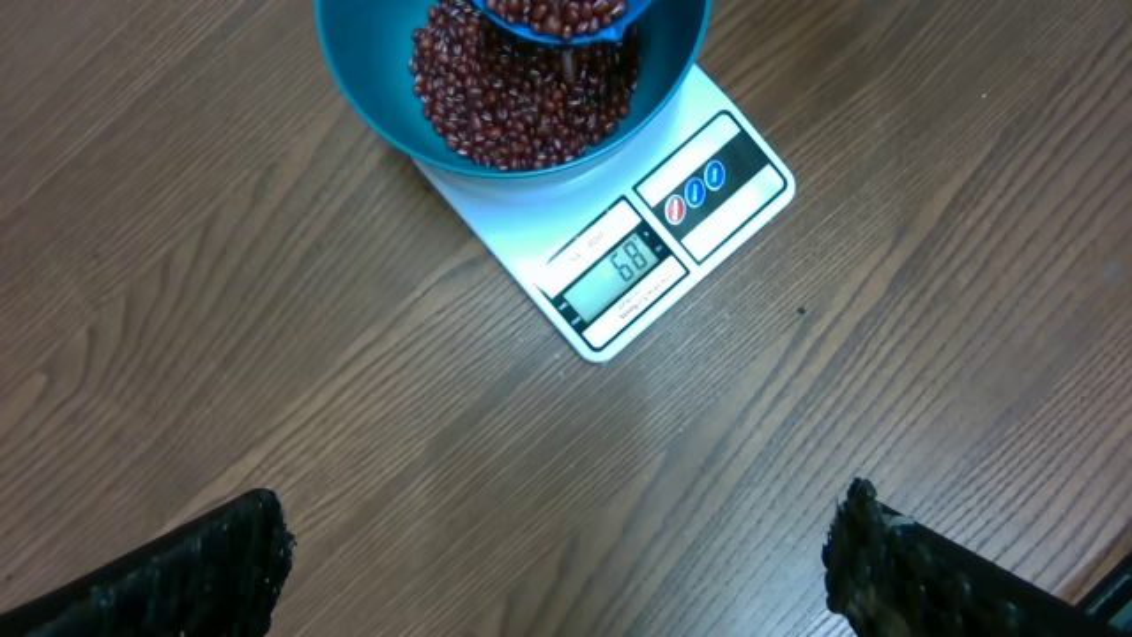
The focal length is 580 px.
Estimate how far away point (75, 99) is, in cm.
35.8
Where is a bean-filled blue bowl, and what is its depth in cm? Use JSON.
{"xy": [367, 27], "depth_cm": 27.1}
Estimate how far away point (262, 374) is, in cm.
33.6
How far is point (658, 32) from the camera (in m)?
0.29
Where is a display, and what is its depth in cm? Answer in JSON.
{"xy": [630, 262], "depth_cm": 31.3}
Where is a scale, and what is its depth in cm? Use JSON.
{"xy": [607, 232], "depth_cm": 31.2}
